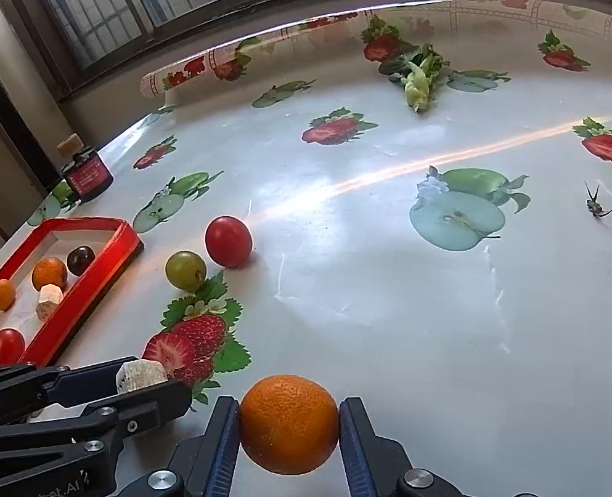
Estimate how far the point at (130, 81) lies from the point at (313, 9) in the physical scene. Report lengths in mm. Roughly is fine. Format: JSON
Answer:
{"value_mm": 985}
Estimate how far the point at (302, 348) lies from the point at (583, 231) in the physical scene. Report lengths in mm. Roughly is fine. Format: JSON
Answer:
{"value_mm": 185}
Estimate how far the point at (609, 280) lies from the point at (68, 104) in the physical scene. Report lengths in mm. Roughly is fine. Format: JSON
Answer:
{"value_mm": 2425}
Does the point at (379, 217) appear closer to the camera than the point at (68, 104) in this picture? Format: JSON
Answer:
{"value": true}
